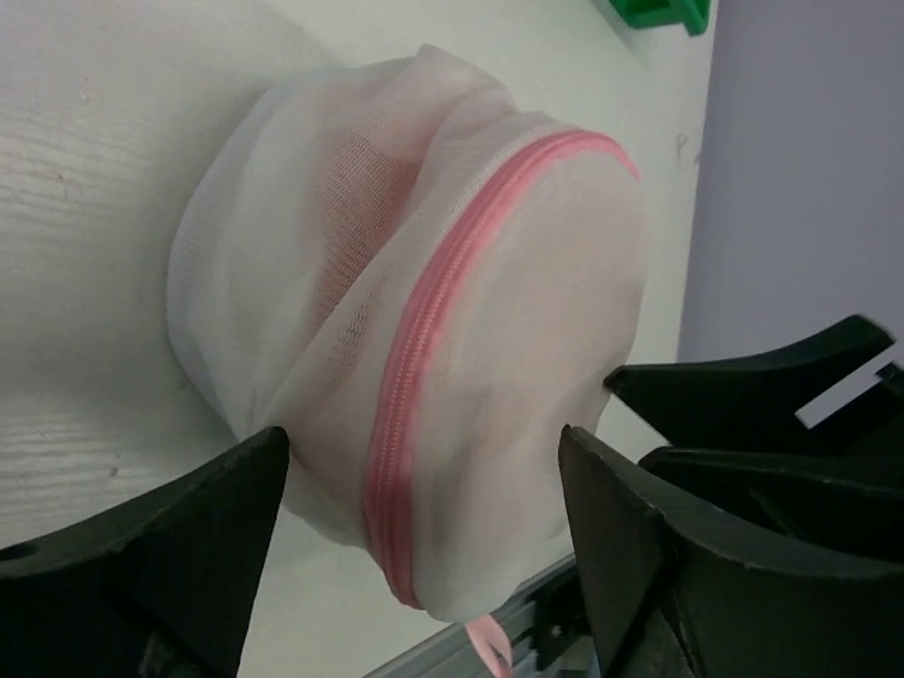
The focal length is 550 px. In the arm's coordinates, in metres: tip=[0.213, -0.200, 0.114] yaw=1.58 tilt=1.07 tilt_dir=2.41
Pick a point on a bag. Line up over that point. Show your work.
Bag: pixel (406, 262)
Where the gripper would land: (430, 434)
Error right in the image ≈ -0.019 m
Error up in the image ≈ 0.045 m
Image right, in the arm's axes = (cos(yaw), sin(yaw)) = (cos(1.58), sin(1.58)) = (-0.009, 1.000)
Image up, in the arm's axes = (-sin(yaw), cos(yaw)) = (-1.000, -0.009)
Move = error right × image right + error up × image up = -0.019 × (-0.009, 1.000) + 0.045 × (-1.000, -0.009) = (-0.045, -0.019) m
Target = tip + move = (0.213, -0.200) + (-0.045, -0.019) = (0.168, -0.219) m
Length of the move = √((-0.045)² + (-0.019)²) = 0.049 m
Lined up before the move (within 0.02 m)? 0.049 ≥ 0.02, so no
